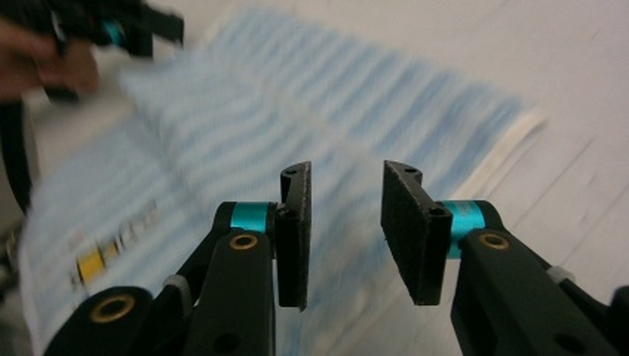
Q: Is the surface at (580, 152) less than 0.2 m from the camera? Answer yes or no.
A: Yes
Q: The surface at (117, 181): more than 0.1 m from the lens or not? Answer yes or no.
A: Yes
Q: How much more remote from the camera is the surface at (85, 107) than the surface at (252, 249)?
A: ~0.26 m
